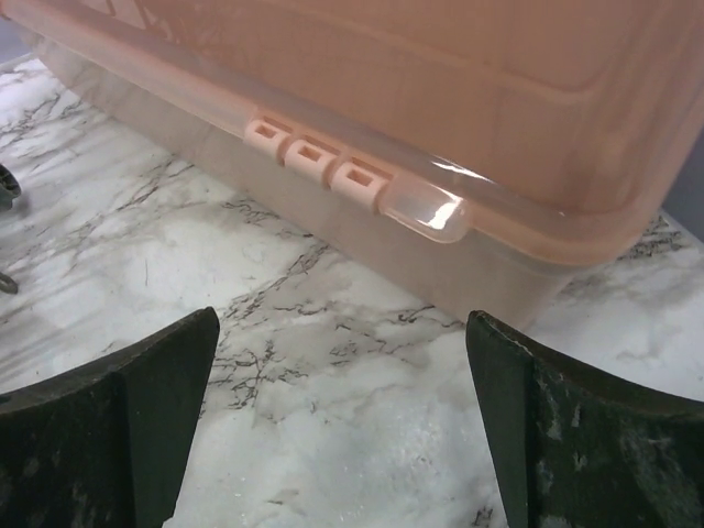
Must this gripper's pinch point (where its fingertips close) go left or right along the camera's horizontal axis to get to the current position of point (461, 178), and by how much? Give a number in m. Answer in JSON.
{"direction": "right", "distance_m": 0.036}

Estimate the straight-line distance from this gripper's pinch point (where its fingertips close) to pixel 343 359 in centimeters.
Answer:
7.7

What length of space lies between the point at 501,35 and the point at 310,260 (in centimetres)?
17.8

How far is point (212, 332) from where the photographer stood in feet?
0.485

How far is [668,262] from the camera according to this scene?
0.229 meters

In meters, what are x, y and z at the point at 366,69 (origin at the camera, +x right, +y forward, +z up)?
(0.003, 0.118, 0.054)

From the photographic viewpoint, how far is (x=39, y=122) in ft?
1.149

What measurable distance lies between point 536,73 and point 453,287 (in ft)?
0.329

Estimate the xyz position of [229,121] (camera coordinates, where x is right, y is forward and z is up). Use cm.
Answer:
(-4.5, 15.4, 5.2)

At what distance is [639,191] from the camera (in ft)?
0.341

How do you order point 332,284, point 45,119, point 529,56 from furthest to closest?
1. point 45,119
2. point 332,284
3. point 529,56

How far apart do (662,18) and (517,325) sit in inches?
5.18

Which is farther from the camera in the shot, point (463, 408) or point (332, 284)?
point (332, 284)

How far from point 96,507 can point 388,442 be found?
5.39 inches

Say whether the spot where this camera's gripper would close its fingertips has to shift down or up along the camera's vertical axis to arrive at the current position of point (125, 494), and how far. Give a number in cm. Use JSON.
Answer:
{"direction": "down", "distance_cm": 3.0}

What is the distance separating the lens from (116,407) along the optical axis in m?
0.089

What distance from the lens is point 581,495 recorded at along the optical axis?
0.073 meters

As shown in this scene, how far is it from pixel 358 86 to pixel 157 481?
0.118 meters

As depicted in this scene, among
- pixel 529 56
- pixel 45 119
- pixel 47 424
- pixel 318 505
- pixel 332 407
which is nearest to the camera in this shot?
pixel 47 424

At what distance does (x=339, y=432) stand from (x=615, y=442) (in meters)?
0.156

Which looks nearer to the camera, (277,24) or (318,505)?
(277,24)

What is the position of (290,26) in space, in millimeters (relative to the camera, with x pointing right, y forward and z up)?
(-19, 123, 69)

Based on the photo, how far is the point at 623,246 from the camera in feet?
0.365

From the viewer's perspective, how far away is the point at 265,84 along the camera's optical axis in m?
0.148

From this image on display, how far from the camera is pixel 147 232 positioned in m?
0.278

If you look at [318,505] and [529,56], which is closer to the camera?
[529,56]

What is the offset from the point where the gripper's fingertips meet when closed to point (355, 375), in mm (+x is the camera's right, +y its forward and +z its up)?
(6, 66, -35)
